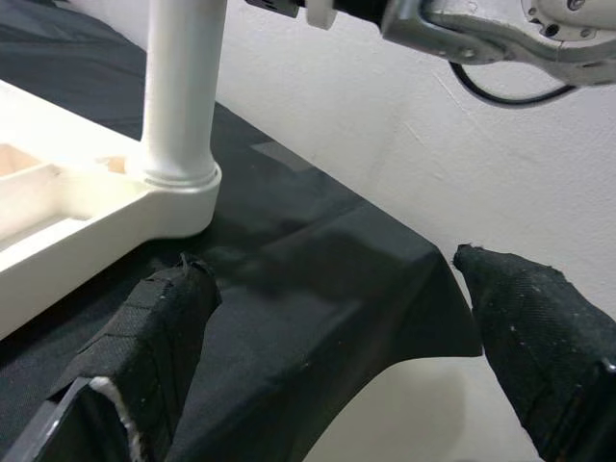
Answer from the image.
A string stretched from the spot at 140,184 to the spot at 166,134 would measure 1.4 in.
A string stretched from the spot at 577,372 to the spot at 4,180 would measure 9.7 in.
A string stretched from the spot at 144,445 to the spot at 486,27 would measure 7.3 in.
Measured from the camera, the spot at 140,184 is 9.4 in away.
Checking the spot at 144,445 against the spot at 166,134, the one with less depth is the spot at 144,445.
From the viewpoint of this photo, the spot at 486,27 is 6.5 in away.
